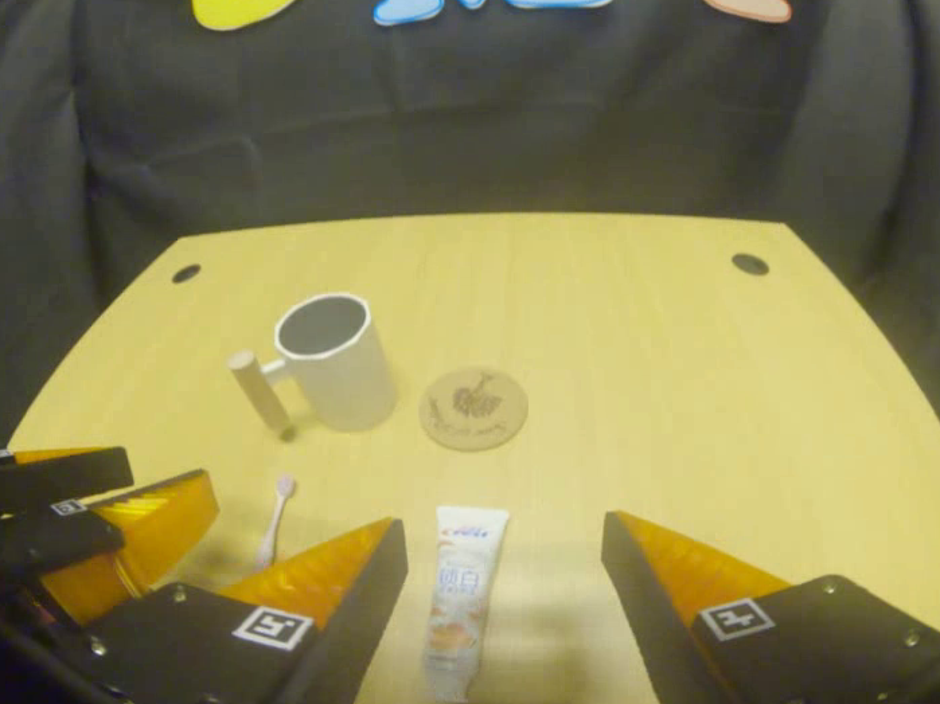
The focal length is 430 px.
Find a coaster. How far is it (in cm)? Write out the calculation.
Position in the image: (474, 401)
Opposite edges: (420, 409), (526, 409)
Apparent span = 526 - 420 = 106 px
Actual span ~ 9.4 cm
Depth = focal length * actual span / apparent span = 430 * 9.4 / 106 = 38.1 cm
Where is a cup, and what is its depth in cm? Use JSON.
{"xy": [323, 333], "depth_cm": 36.7}
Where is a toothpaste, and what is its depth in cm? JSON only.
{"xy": [474, 528], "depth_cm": 26.8}
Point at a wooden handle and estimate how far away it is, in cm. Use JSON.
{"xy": [246, 367], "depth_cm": 28.1}
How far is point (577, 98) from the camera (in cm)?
55.4
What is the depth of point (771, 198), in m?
0.618
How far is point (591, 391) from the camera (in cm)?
38.8
